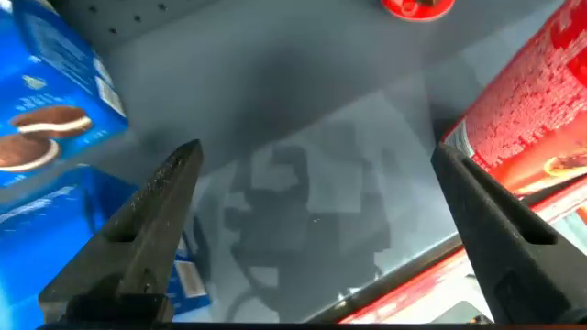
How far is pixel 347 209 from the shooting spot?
0.207 metres

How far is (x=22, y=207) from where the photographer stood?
0.132 metres

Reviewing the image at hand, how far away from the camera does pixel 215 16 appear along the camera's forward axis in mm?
272

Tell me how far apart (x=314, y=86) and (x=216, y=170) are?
0.100 metres

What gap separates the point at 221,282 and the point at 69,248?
0.318 feet

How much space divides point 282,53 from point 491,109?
0.537 feet

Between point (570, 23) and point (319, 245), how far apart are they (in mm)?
161

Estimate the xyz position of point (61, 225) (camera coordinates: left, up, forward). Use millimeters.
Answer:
(99, -24, 126)

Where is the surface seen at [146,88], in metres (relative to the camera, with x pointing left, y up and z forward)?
(0.124, 0.067, 0.251)

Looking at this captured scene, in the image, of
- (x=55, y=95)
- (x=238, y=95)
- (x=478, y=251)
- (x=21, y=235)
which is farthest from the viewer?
(x=238, y=95)

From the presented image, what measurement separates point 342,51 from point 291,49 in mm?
43

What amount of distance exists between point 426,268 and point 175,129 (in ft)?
0.682

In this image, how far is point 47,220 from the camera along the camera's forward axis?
12.8 centimetres

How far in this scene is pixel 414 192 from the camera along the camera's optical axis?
207mm

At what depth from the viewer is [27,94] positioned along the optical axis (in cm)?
18.0

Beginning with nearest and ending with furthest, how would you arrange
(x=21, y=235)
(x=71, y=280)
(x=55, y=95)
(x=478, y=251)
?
(x=71, y=280) < (x=478, y=251) < (x=21, y=235) < (x=55, y=95)

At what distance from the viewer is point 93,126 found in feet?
0.739

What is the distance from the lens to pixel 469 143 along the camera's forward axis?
0.558ft

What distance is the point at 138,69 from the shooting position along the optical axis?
0.848 feet

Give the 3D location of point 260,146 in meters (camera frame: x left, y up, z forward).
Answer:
(0.025, 0.017, 0.226)

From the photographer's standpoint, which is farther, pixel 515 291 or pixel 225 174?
pixel 225 174

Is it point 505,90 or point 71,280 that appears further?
point 505,90
